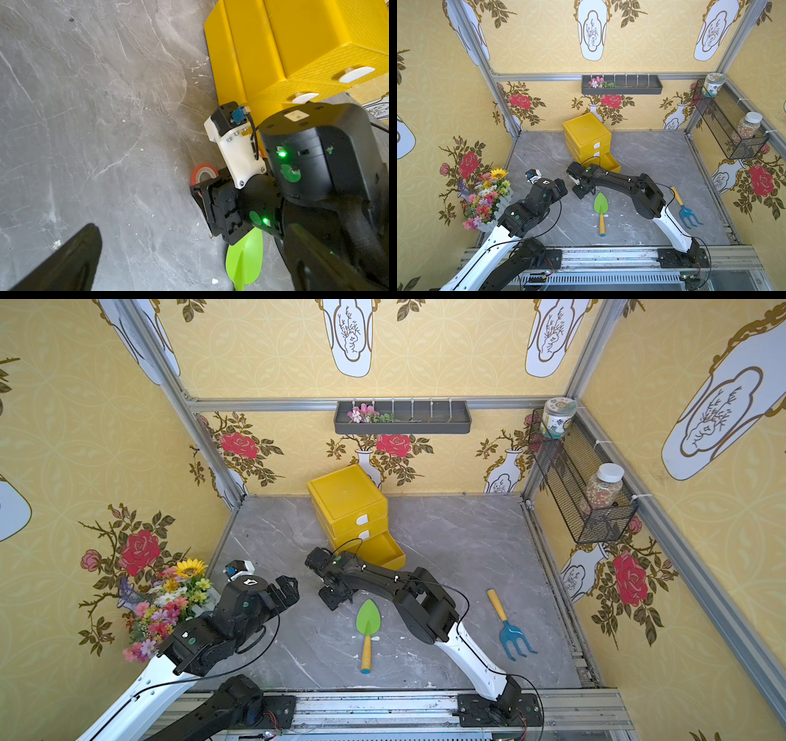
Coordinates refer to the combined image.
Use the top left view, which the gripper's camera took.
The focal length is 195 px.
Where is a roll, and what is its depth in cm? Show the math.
Position in the image: (203, 170)
Endpoints: (190, 177), (215, 168)
Size in pixels = sqrt((215 - 190)**2 + (177 - 168)**2) = 27 px
True size ~ 4.7 cm
Depth = focal length * true size / size in pixels = 195 * 4.7 / 27 = 33.9 cm
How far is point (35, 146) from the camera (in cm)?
24.4
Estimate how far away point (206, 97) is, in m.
0.39
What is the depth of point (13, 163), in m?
0.23
